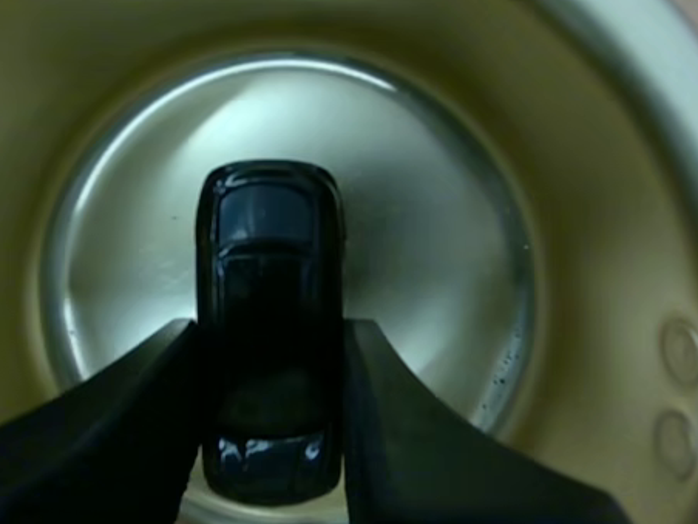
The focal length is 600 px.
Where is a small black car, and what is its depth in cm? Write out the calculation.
Pixel: (269, 220)
Edge pixels: (270, 161), (270, 504)
Size in pixels = 504 - 161 = 343 px
Actual size: about 6.6 cm
Depth = focal length * actual size / size in pixels = 600 * 6.6 / 343 = 11.5 cm
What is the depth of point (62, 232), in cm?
15.2
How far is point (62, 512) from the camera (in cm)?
6.2
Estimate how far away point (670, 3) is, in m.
0.07
